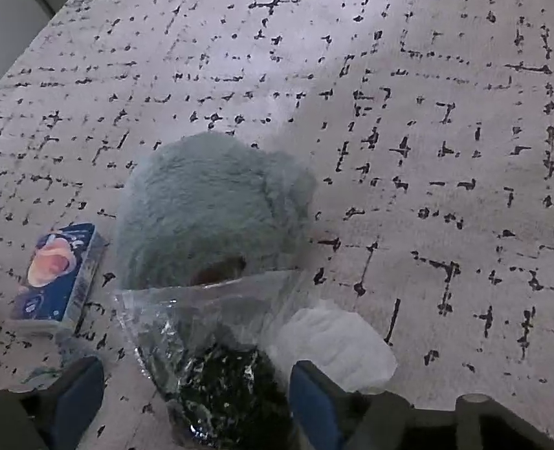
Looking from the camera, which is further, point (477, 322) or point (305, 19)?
point (305, 19)

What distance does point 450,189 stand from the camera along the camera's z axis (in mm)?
230

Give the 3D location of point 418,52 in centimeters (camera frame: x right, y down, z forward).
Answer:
(9.4, -11.1, 29.2)

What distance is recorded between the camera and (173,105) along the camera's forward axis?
13.94 inches

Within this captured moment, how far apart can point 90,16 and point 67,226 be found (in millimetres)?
313

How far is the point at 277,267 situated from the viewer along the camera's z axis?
0.697ft

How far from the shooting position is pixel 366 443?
2.90 inches

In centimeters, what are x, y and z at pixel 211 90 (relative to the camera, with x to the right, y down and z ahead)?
(-4.7, -10.1, 34.8)

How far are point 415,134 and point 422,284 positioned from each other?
9.0cm

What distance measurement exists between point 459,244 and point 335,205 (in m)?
0.068

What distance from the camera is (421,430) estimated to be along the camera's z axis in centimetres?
8.0

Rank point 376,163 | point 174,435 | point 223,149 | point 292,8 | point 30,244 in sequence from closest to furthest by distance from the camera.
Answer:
point 174,435 → point 223,149 → point 376,163 → point 30,244 → point 292,8

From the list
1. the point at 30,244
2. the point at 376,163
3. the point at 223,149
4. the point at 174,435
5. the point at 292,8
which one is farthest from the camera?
the point at 292,8

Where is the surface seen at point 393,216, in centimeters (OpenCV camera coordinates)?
(5.7, -0.5, 23.3)

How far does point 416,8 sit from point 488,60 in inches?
2.97

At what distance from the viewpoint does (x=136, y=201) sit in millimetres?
203

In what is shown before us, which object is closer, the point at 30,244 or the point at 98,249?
the point at 98,249

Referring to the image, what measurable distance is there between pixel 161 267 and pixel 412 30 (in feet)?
0.769

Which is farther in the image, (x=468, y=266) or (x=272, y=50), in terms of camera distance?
(x=272, y=50)

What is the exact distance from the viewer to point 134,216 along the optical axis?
20.0cm

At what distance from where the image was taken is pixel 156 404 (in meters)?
0.219

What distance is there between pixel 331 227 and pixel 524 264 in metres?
0.097

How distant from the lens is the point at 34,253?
29.3 centimetres
